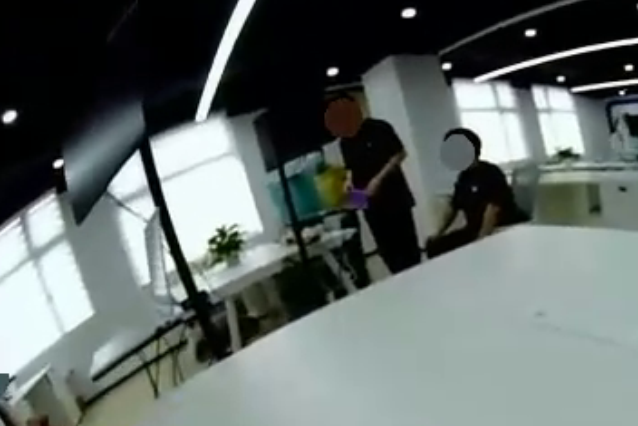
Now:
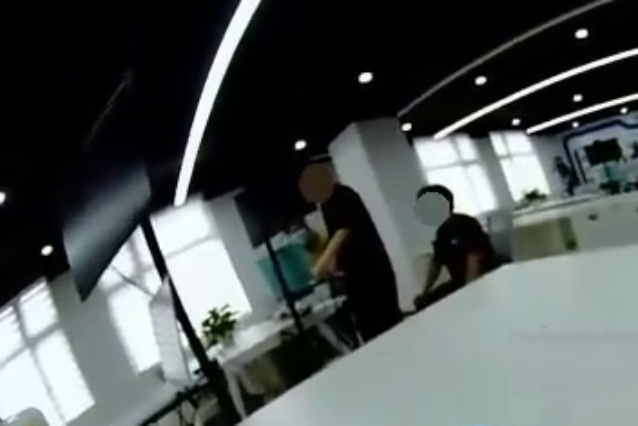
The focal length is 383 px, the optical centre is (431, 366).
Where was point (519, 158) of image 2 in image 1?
[558, 114]
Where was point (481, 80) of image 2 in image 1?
[530, 32]
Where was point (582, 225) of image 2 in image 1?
[610, 194]
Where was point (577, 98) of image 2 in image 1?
[628, 68]
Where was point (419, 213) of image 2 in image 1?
[444, 154]
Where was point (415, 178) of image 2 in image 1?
[449, 117]
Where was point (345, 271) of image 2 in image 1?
[356, 204]
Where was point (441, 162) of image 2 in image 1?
[478, 105]
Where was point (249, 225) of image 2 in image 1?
[264, 149]
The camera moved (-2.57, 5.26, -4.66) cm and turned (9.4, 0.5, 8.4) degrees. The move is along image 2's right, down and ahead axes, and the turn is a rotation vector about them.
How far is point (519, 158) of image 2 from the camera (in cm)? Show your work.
Same point in image 1: (558, 114)
Lens distortion: too large to triangulate
Depth ~ 507.4 cm
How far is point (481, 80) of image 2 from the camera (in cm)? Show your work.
Same point in image 1: (530, 32)
Lens distortion: too large to triangulate
Depth ~ 354.1 cm
